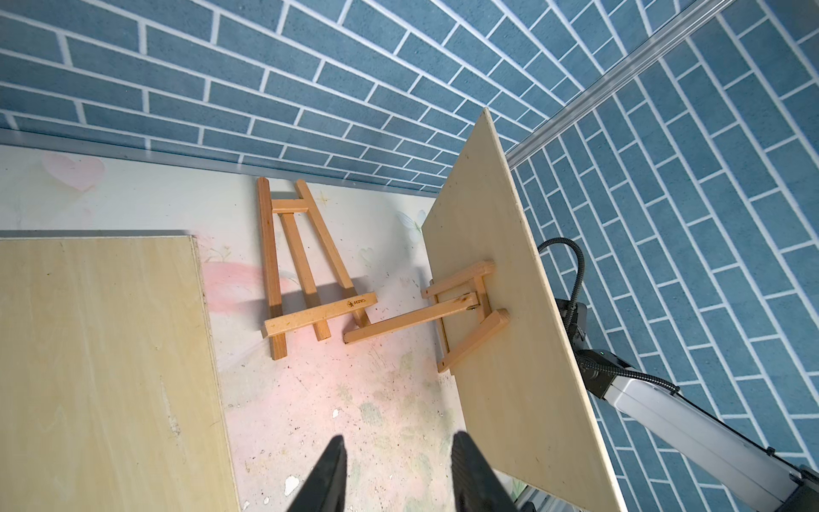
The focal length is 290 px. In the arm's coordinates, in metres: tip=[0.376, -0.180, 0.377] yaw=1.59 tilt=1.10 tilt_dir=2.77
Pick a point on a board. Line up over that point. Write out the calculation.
Board: pixel (533, 429)
Spot straight below the gripper: (220, 439)
Offset right in the picture ≈ 0.298 m
Offset up in the picture ≈ 0.009 m
Picture right, in the arm's axes = (cos(yaw), sin(yaw)) = (cos(1.59), sin(1.59)) = (-0.019, 1.000)
Picture up, in the arm's axes = (-sin(yaw), cos(yaw)) = (-1.000, -0.019)
Move = offset right · picture right + offset up · picture up = 0.298 · (-0.019, 1.000) + 0.009 · (-1.000, -0.019) = (-0.015, 0.298) m
Target = tip + move = (0.376, -0.180) + (-0.015, 0.298) = (0.361, 0.118) m
Length of the move = √((-0.015)² + 0.298²) = 0.298 m
Lined up already (within 0.02 m)? 0.298 ≥ 0.02, so no
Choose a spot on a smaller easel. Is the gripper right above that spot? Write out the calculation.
Smaller easel: pixel (470, 301)
Spot straight below the gripper: (220, 439)
Offset right in the picture ≈ 0.250 m
Offset up in the picture ≈ 0.165 m
Picture right, in the arm's axes = (cos(yaw), sin(yaw)) = (cos(1.59), sin(1.59)) = (-0.019, 1.000)
Picture up, in the arm's axes = (-sin(yaw), cos(yaw)) = (-1.000, -0.019)
Move = offset right · picture right + offset up · picture up = 0.250 · (-0.019, 1.000) + 0.165 · (-1.000, -0.019) = (-0.170, 0.247) m
Target = tip + move = (0.376, -0.180) + (-0.170, 0.247) = (0.206, 0.067) m
Length of the move = √((-0.170)² + 0.247²) = 0.300 m
Lined up (within 0.02 m)? 0.300 ≥ 0.02, so no
